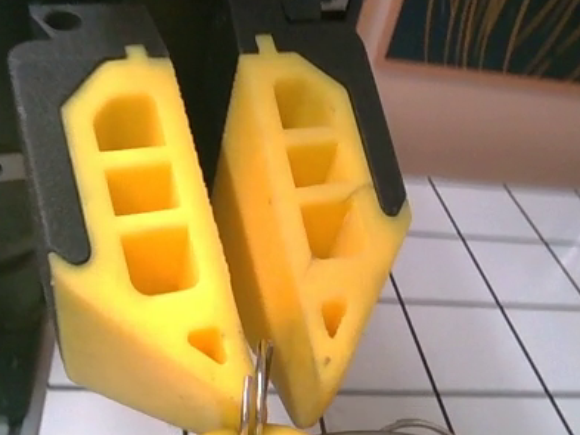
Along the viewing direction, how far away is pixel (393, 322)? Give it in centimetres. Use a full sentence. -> The depth of pixel (393, 322) is 52.0cm.
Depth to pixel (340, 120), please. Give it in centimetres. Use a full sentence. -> In camera coordinates, pixel (340, 120) has a depth of 10.6cm.
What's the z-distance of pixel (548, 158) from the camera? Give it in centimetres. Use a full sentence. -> The range from the camera to pixel (548, 158) is 82.2cm.
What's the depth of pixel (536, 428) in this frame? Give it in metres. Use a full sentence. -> The distance from the camera to pixel (536, 428) is 0.461m.
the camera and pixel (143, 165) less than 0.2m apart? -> yes
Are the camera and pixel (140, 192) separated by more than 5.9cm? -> yes
